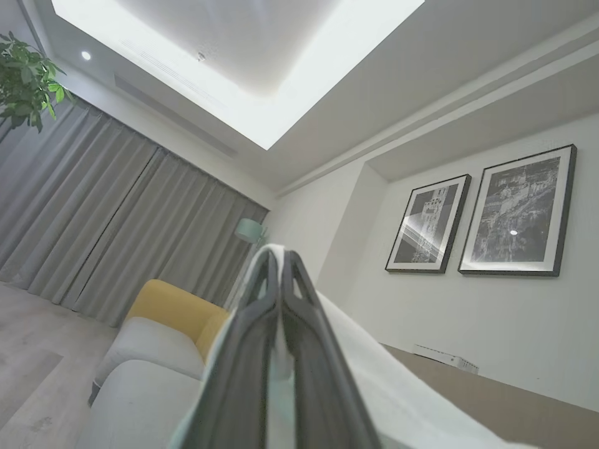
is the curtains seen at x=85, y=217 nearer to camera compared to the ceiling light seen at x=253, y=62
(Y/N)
N
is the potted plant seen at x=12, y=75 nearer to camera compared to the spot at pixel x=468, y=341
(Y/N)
N
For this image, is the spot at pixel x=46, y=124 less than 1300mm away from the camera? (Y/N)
N
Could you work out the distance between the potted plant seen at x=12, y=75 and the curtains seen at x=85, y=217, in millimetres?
1429mm
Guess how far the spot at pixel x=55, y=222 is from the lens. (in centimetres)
293.4cm
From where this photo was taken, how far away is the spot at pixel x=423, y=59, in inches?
71.5in
